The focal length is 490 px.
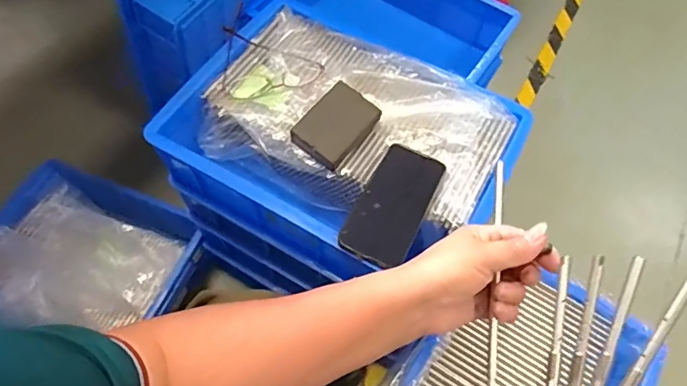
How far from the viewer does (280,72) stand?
65.5 centimetres

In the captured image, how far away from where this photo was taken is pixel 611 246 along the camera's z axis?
1.076m

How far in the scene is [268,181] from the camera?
662mm

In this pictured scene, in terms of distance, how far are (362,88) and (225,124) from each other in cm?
18.6

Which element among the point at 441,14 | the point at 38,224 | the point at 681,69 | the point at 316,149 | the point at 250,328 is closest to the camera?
the point at 250,328

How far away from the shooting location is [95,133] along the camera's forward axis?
1.249 m

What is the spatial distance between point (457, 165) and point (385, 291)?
11.28 inches

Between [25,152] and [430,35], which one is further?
[25,152]

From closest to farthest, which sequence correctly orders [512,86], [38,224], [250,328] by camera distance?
1. [250,328]
2. [38,224]
3. [512,86]

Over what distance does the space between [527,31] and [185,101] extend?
100.2 centimetres

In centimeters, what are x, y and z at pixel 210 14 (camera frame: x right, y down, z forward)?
(-20.8, -27.9, 77.5)

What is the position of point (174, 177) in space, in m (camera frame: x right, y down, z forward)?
(-0.231, -0.021, 0.670)

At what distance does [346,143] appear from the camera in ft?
1.957

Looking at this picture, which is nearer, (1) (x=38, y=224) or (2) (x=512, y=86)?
(1) (x=38, y=224)

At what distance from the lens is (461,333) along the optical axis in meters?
0.692

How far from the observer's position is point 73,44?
1.198 meters

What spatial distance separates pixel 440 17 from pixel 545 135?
454mm

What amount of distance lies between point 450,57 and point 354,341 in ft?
2.468

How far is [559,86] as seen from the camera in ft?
3.970

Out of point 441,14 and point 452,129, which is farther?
point 441,14

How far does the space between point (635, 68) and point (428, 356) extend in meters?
1.114

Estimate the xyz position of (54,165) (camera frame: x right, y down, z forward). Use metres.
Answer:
(-0.512, -0.047, 0.873)

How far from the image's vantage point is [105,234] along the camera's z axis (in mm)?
803
